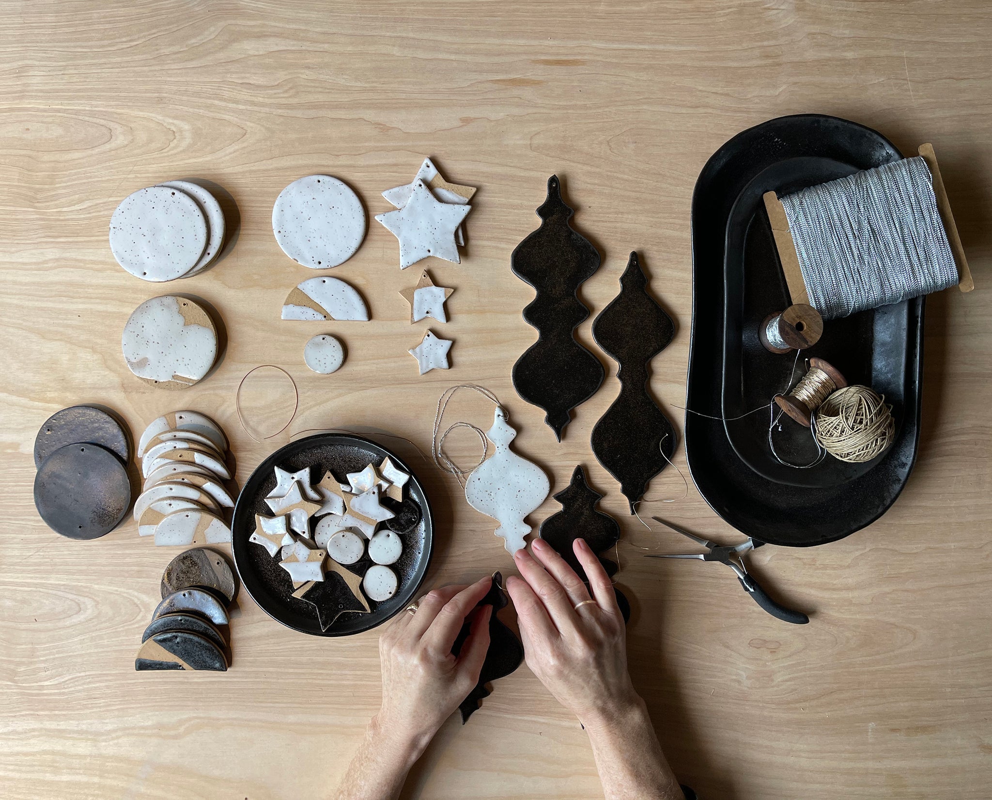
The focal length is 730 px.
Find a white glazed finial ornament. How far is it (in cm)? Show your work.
Position in the image: (507, 485)
Edge pixels: (497, 406), (515, 550)
Size in the image = √((515 − 497)² + (550 − 406)²) = 145 px
Actual size ≈ 13.1 cm
Depth = focal length × actual size ÷ size in the image = 730 × 13.1 ÷ 145 = 66.0 cm
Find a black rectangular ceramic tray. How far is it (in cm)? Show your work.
Position in the image: (763, 373)
Edge pixels: (772, 120), (801, 545)
Size in the image = √((801 − 772)² + (545 − 120)²) = 426 px
Actual size ≈ 37.9 cm
Depth = focal length × actual size ÷ size in the image = 730 × 37.9 ÷ 426 = 64.9 cm
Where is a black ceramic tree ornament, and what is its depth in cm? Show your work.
Position in the image: (555, 314)
Edge pixels: (553, 176), (558, 439)
Size in the image = √((558 − 553)² + (439 − 176)²) = 263 px
Actual size ≈ 23.6 cm
Depth = focal length × actual size ÷ size in the image = 730 × 23.6 ÷ 263 = 65.5 cm
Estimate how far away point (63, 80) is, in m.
0.665
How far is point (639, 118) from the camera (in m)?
0.659
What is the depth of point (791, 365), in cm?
65.0
